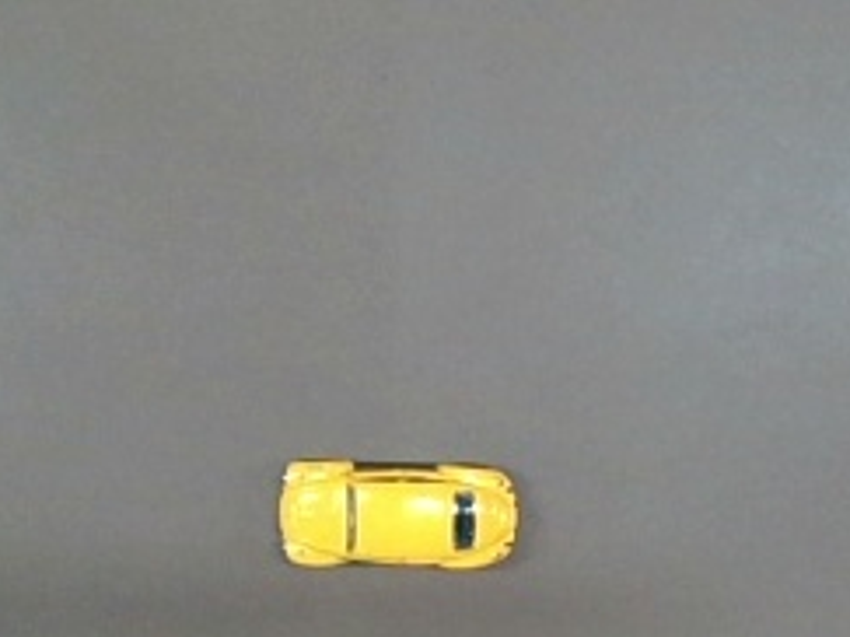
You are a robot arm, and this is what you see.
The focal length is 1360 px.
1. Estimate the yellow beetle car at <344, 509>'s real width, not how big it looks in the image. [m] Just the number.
0.042
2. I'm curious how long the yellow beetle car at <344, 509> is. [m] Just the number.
0.100
